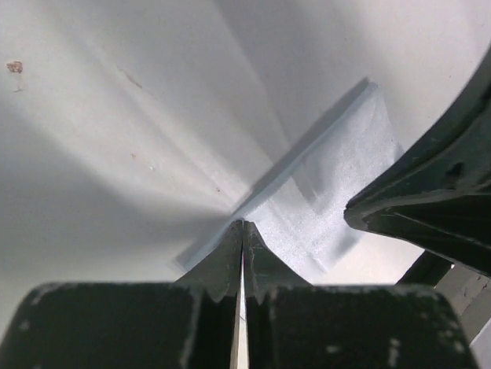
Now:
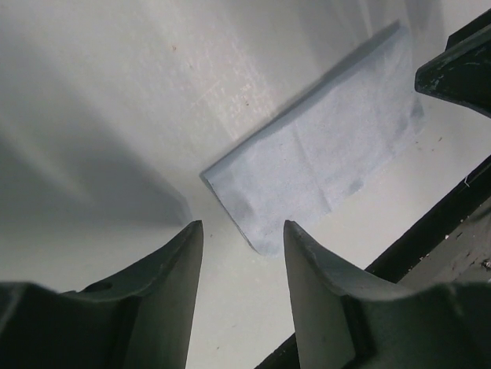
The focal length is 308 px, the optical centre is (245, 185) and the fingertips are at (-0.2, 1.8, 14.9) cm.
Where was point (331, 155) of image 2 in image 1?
[314, 218]
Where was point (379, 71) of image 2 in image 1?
[353, 130]
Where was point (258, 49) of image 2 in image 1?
[222, 137]
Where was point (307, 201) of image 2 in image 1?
[297, 267]
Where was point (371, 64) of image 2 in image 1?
[342, 126]
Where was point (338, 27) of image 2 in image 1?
[303, 98]
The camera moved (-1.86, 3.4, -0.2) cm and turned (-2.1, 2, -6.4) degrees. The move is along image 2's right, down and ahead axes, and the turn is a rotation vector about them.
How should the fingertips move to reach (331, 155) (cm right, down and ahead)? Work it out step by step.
Same point in image 1: (314, 218)
Lens distortion: small
Without the rotation = (314, 218) rotated by (2.1, -2, 6.4) degrees = (299, 213)
Parallax in y = 213 - 155 = 58 px
Pixels from centre = 213 - 185 = 28 px
Depth = (focal length · move down - pixels from centre · move ahead) / parallax = (308 · 3.4 - 28 · (-0.2)) / 58 = (1047.2 - (-5.6)) / 58 = 1052.8 / 58 = 18.2 cm
Right of the camera = (x - centre x) · depth / focal length = (331 - 245) · 18.2 / 308 = 5.1 cm
Down from the camera = (y - centre y) · depth / focal length = (155 - 185) · 18.2 / 308 = -1.8 cm
Offset = (right, down, depth) - fingertips = (5.1, -1.8, 18.2) - (-0.2, 1.8, 14.9) = (5.3, -3.6, 3.3) cm
Between the fingers? no
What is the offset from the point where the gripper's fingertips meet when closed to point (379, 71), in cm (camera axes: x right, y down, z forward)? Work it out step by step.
Same point in image 1: (353, 130)
Lens distortion: small
Without the rotation = (353, 130) rotated by (2.1, -2, 6.4) degrees = (348, 131)
Parallax in y = 131 - 71 = 60 px
Pixels from centre = 131 - 185 = -54 px
Depth = (focal length · move down - pixels from centre · move ahead) / parallax = (308 · 3.4 - (-54) · (-0.2)) / 60 = (1047.2 - 10.8) / 60 = 1036.4 / 60 = 17.3 cm
Right of the camera = (x - centre x) · depth / focal length = (379 - 245) · 17.3 / 308 = 7.5 cm
Down from the camera = (y - centre y) · depth / focal length = (71 - 185) · 17.3 / 308 = -6.4 cm
Offset = (right, down, depth) - fingertips = (7.5, -6.4, 17.3) - (-0.2, 1.8, 14.9) = (7.7, -8.2, 2.4) cm
Between the fingers? no
